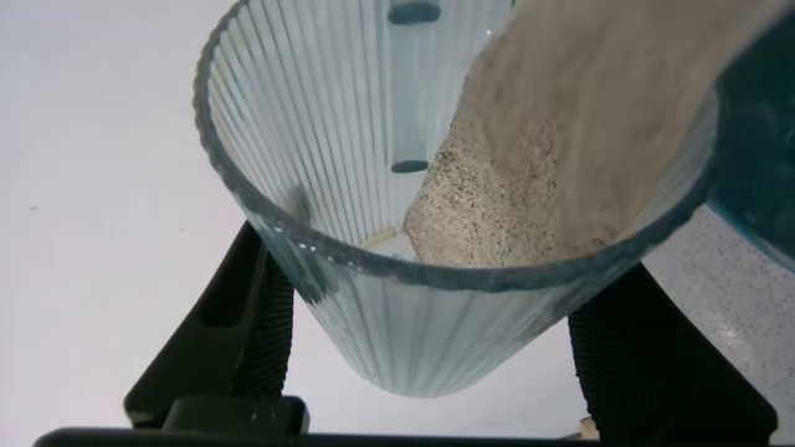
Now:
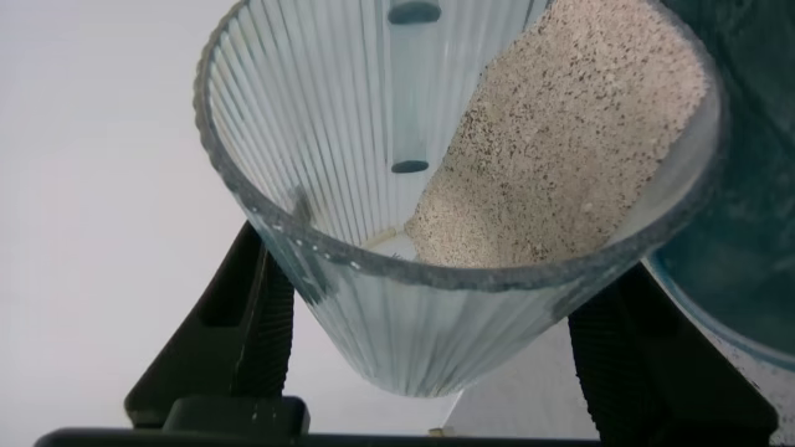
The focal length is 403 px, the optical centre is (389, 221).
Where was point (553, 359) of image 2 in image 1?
hidden
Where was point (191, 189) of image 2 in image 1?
hidden
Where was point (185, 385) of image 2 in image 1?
on the gripper
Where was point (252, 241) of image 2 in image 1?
on the gripper
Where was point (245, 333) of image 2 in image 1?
on the gripper
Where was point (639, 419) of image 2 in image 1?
on the gripper
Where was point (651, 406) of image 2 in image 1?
on the gripper
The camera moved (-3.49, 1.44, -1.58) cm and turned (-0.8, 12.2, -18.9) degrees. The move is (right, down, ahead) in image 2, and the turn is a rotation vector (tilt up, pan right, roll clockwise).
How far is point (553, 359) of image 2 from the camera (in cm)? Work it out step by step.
Same point in image 1: hidden, so can't triangulate
Depth by eye ≈ 46.2 cm
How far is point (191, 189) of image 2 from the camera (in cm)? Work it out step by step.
Same point in image 1: hidden, so can't triangulate
Depth by eye ≈ 41.3 cm
